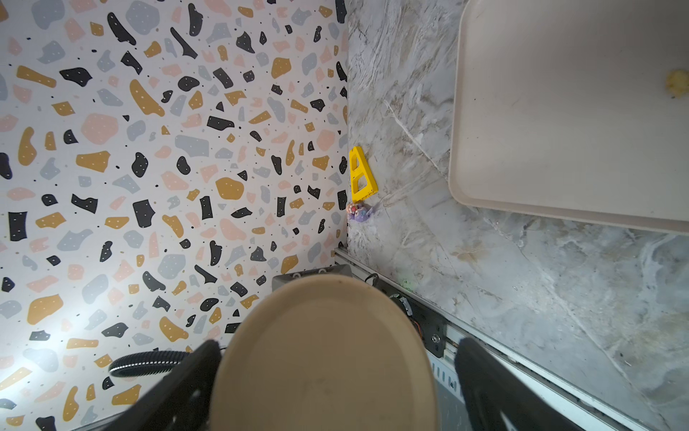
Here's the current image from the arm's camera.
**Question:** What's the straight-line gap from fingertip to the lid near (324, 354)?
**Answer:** About 0.007m

